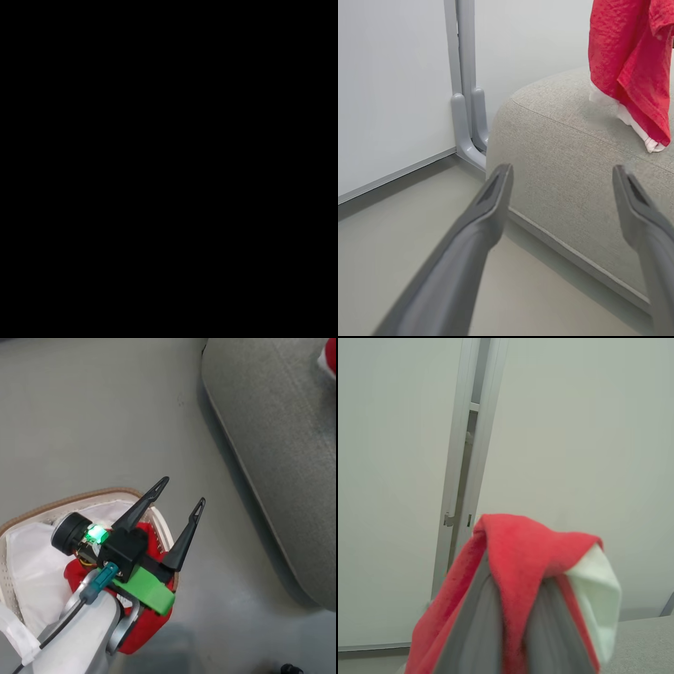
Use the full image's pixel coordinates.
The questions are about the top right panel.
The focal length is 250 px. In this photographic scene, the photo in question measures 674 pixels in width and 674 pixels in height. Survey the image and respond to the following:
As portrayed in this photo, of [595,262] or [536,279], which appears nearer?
[595,262]

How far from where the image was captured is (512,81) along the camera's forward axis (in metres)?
0.822

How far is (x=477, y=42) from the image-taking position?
664 mm

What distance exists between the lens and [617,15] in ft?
0.903

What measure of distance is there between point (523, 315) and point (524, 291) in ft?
0.149

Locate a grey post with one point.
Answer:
[468, 84]

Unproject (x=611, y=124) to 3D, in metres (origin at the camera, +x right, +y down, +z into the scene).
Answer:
(0.164, -0.068, 0.361)

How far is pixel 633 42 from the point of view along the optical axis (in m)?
0.288

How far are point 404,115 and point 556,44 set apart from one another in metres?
0.597

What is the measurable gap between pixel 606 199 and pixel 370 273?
48.2cm

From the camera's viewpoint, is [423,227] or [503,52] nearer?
[423,227]

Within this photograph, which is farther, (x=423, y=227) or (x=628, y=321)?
(x=423, y=227)

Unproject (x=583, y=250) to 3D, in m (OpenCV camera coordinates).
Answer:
(0.137, 0.146, 0.425)

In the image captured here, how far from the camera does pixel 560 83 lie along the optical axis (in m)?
0.469

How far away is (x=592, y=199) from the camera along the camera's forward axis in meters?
0.363

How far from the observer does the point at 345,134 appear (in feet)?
1.811

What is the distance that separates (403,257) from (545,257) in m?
0.301

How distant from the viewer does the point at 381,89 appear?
1.831ft
